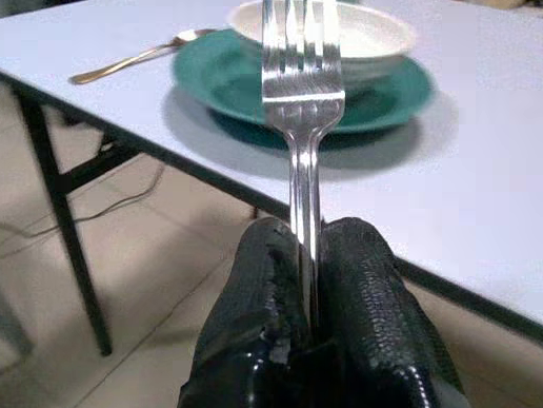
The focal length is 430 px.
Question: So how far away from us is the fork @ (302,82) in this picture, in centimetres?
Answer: 13.0cm.

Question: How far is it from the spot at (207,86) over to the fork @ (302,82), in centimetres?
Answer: 24.9cm.

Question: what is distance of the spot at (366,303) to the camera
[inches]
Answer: 2.5in.

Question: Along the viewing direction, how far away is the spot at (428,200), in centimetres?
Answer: 27.4cm.

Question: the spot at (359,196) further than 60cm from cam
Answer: No.

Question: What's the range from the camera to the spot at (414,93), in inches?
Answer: 13.7in.

